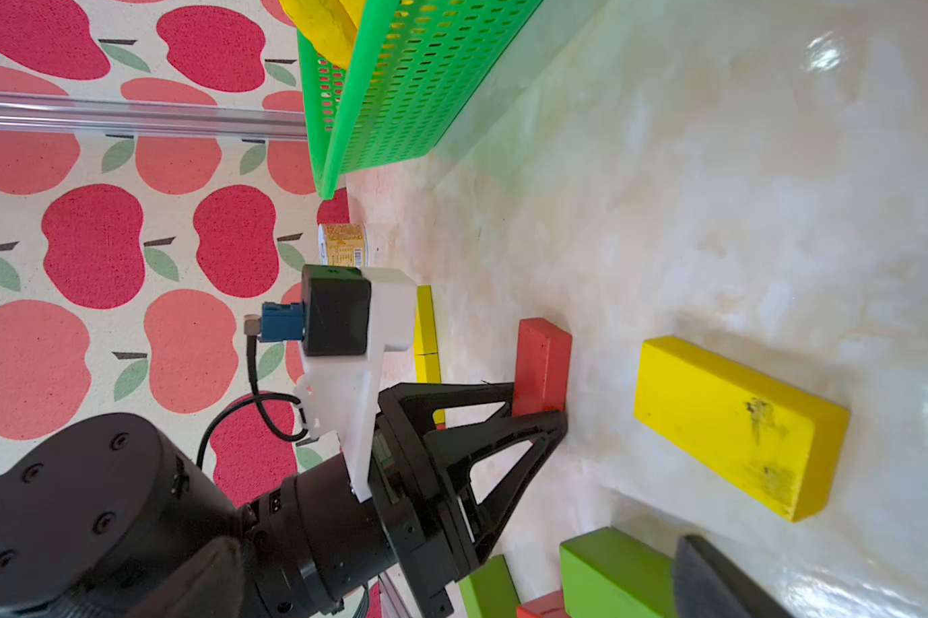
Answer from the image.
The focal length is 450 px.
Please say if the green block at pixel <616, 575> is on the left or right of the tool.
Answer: right
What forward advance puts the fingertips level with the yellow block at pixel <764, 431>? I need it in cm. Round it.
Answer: roughly 4 cm
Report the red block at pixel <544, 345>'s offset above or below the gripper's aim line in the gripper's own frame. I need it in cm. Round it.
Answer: down 3 cm
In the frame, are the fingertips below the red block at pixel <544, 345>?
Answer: yes
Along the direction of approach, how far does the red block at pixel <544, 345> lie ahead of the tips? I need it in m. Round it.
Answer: roughly 0.14 m
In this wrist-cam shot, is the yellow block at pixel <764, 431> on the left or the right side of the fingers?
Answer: right
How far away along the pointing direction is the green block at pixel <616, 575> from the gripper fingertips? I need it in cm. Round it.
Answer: roughly 5 cm
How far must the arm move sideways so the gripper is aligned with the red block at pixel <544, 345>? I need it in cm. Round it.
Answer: right 5 cm
